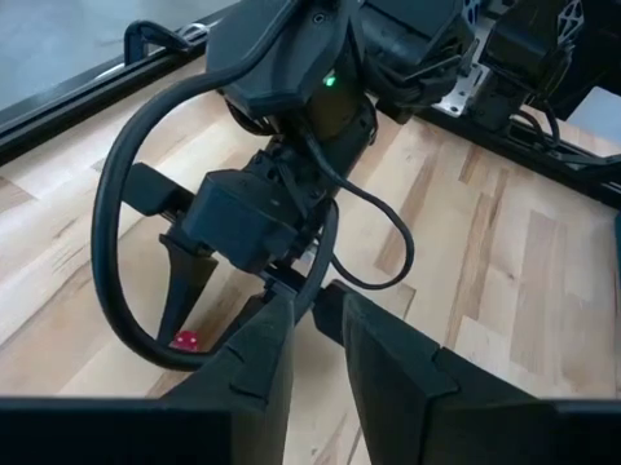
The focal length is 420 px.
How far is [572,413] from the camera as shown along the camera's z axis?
3.7cm

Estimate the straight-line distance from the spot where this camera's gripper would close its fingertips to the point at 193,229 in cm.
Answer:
12.3

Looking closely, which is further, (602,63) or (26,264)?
(602,63)

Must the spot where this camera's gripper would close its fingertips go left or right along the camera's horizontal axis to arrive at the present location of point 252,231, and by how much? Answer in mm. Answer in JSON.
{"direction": "left", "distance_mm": 31}

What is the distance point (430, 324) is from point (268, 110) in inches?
9.23

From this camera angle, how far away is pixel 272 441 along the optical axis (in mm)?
60

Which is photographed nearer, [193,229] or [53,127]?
[193,229]

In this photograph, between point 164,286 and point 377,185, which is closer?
point 164,286

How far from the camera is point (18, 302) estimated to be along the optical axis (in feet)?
0.895

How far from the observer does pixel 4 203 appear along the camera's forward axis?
0.321 m

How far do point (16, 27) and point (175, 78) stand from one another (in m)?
2.287

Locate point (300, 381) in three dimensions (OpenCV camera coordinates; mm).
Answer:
(-7, 104, 290)

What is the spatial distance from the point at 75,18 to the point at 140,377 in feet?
8.836

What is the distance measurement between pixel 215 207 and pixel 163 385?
0.134m

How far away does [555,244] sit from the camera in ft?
1.514

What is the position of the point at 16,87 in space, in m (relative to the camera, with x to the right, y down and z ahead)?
(-1.330, -0.659, 1.798)

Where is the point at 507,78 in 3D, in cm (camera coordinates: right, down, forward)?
(22.9, -18.0, 50.3)

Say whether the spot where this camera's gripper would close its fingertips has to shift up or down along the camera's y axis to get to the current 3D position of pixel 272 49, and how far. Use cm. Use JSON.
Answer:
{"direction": "up", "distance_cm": 10.6}

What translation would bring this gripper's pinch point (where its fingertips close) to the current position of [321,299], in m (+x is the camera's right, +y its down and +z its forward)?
(0.003, 0.020, 0.143)

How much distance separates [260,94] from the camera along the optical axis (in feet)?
0.630

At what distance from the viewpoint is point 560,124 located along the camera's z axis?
0.654 m

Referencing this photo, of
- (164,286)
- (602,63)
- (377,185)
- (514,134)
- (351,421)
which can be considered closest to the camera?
(351,421)

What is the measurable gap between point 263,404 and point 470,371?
0.034 meters

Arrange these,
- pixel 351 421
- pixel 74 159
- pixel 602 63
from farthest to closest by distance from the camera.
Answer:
pixel 602 63, pixel 74 159, pixel 351 421

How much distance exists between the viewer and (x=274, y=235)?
0.206 meters

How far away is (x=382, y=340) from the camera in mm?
79

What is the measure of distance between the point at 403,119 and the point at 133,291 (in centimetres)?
22.3
